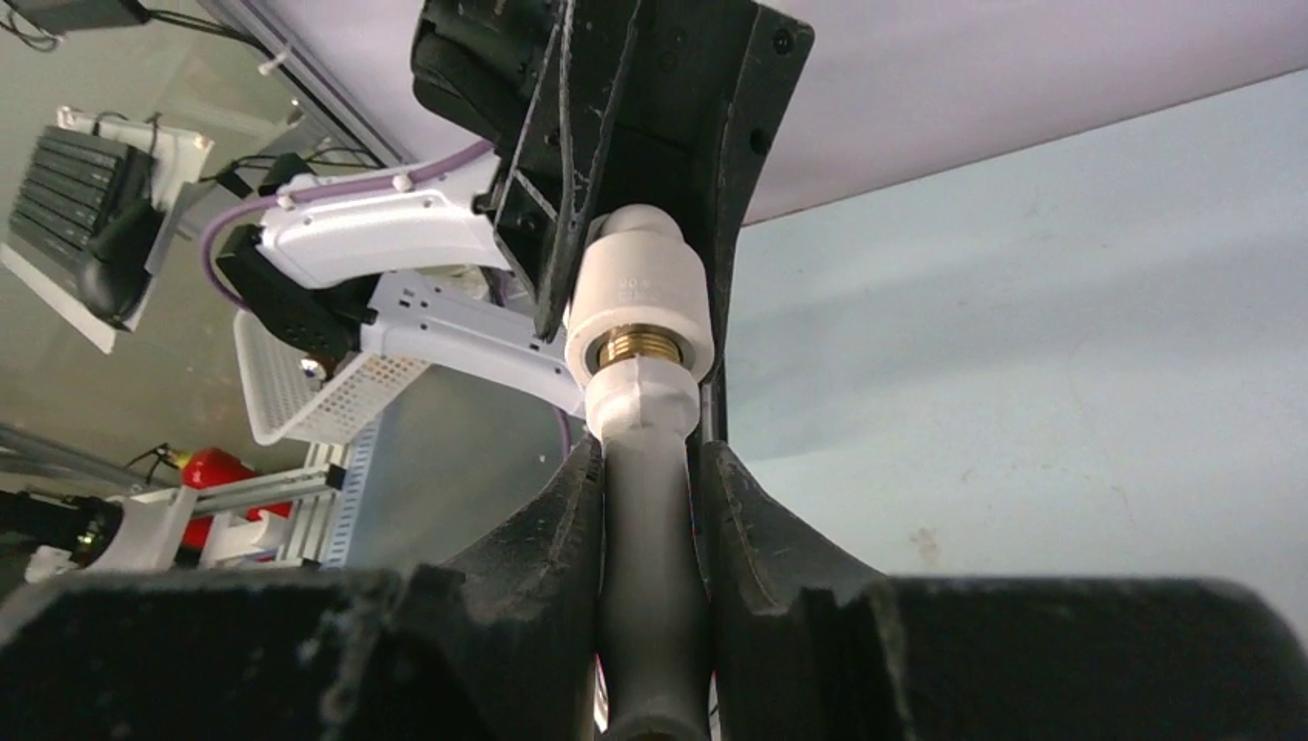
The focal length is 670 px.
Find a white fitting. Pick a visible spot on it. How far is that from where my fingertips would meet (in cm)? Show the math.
Where the fingertips would meet: at (656, 451), depth ≈ 14.9 cm
White fitting: at (642, 286), depth ≈ 15.8 cm
Ahead = object depth - fingertip depth = 15.8 - 14.9 = 0.9 cm
Right of the fingertips ≈ -0.3 cm
Down from the fingertips ≈ -3.8 cm
Distance = √(ahead² + right² + down²) = √(0.9² + (-0.3)² + (-3.8)²) = 3.9 cm
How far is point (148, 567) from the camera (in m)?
0.87
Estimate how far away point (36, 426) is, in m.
1.83
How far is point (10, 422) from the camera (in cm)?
181.1
